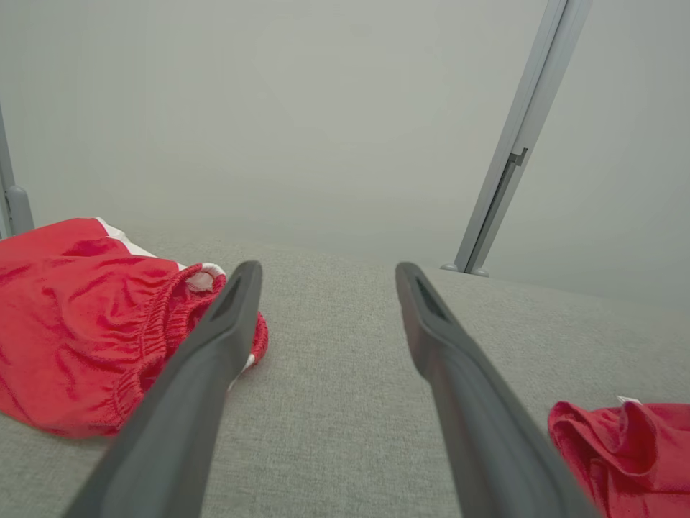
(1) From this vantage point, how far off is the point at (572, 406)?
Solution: The camera is 246 millimeters from the point at (572, 406).
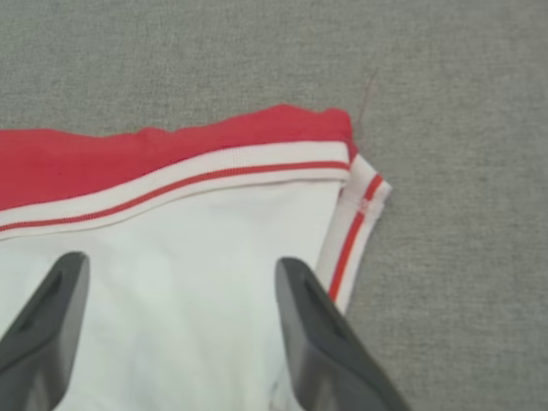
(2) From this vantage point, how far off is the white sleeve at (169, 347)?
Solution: The camera is 164 millimeters from the white sleeve at (169, 347).
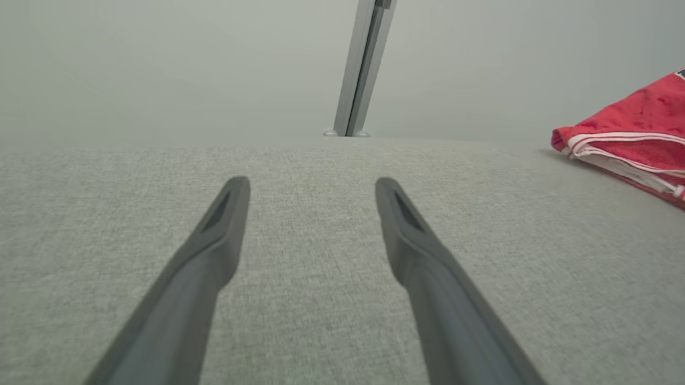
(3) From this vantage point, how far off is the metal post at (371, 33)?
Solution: The camera is 561 millimeters from the metal post at (371, 33).
